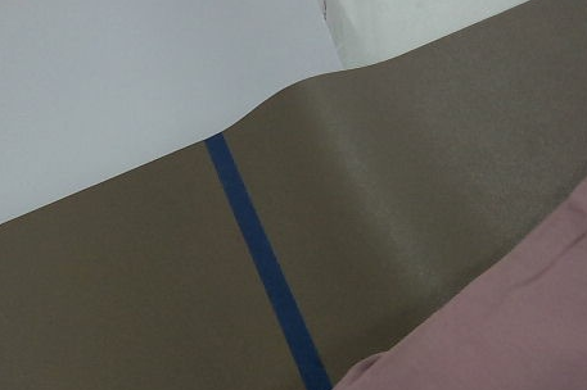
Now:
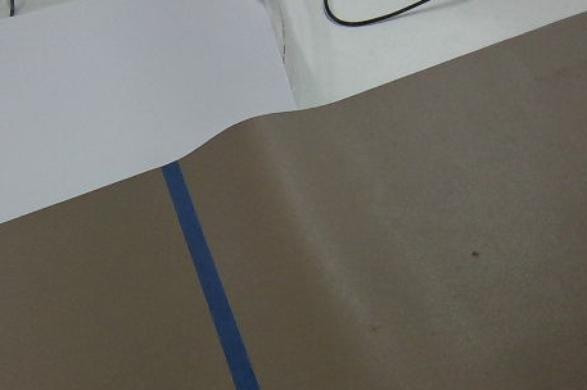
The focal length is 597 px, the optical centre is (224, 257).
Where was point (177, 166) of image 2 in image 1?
[222, 138]
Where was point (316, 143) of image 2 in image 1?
[376, 104]
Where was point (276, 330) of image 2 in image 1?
[345, 316]
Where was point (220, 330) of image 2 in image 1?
[282, 318]
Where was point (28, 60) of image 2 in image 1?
[50, 34]
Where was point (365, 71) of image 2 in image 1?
[414, 24]
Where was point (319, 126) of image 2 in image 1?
[378, 85]
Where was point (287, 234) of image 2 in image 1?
[350, 208]
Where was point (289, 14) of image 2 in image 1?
out of view
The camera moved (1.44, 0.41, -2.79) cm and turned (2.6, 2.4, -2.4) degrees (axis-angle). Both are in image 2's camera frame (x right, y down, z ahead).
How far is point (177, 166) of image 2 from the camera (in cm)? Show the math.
Match in image 1: (222, 138)
Lens distortion: small
Corrected for the turn = (222, 138) rotated by (-2.6, -2.4, 2.4) degrees = (201, 165)
Disparity in x = 201 − 177 = 24 px
Pixels from centre = 201 − 224 = -23 px
Depth = (focal length × move right − pixels from centre × move ahead) / disparity = (597 × 1.44 − (-23) × (-2.79)) / 24 = (859.68 − 64.17) / 24 = 795.51 / 24 = 33.1 cm
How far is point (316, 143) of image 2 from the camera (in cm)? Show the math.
Match in image 1: (376, 104)
Lens distortion: small
Corrected for the turn = (376, 104) rotated by (-2.6, -2.4, 2.4) degrees = (354, 140)
Disparity in x = 354 − 316 = 38 px
Pixels from centre = 354 − 224 = 130 px
Depth = (focal length × move right − pixels from centre × move ahead) / disparity = (597 × 1.44 − 130 × (-2.79)) / 38 = (859.68 − (-362.7)) / 38 = 1222.38 / 38 = 32.2 cm
